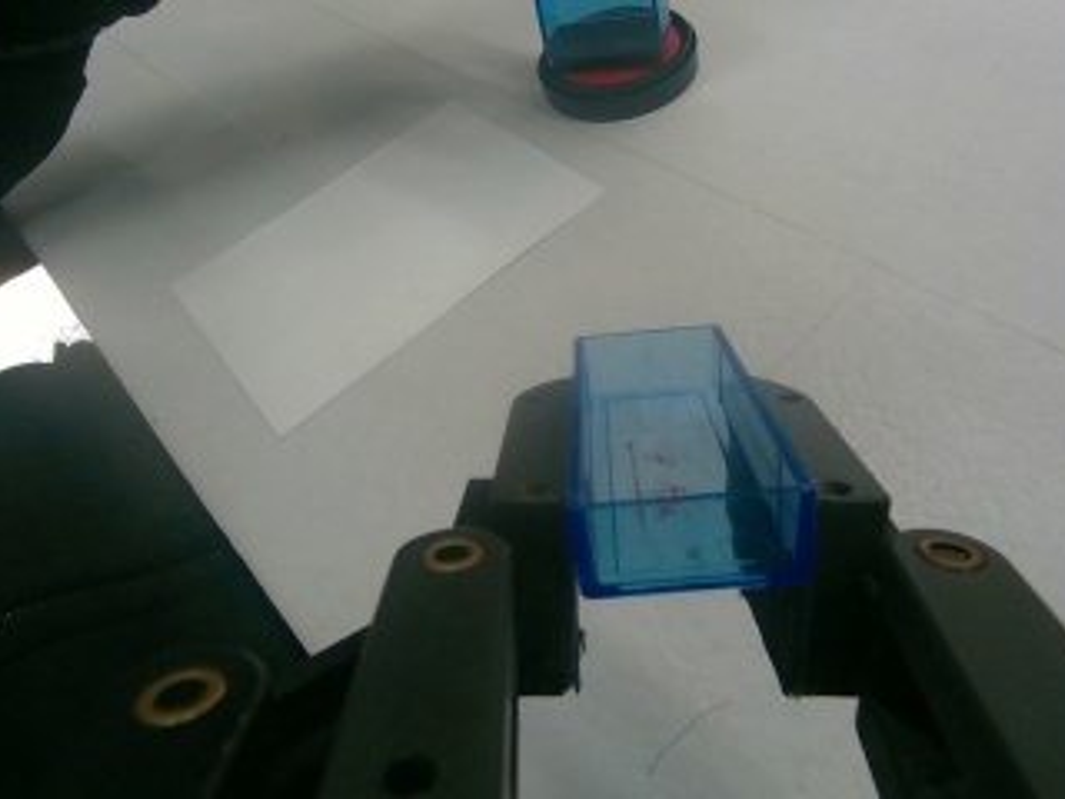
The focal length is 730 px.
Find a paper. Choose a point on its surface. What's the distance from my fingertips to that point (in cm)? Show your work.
Where the fingertips would meet: at (648, 440), depth ≈ 11.2 cm
Paper: at (334, 284), depth ≈ 27.5 cm
Ahead = object depth - fingertip depth = 27.5 - 11.2 = 16.3 cm
Right of the fingertips ≈ -10.6 cm
Down from the fingertips ≈ -5.0 cm
Total distance = √(ahead² + right² + down²) = √(16.3² + (-10.6)² + (-5.0)²) = 20.1 cm
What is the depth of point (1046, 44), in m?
0.28
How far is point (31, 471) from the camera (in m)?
0.25
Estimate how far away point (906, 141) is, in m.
0.26
